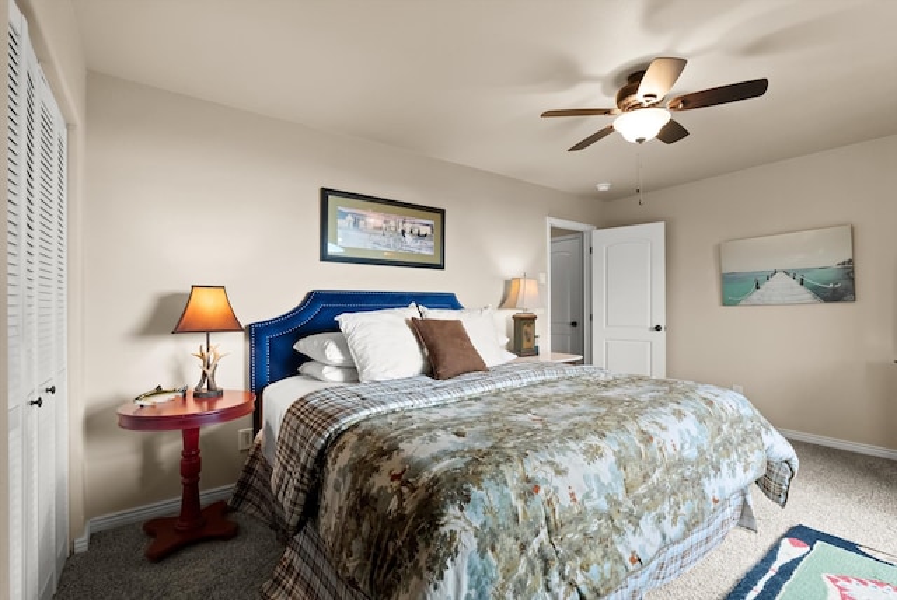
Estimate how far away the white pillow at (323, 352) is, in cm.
252.1
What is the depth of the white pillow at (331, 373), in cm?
245.5
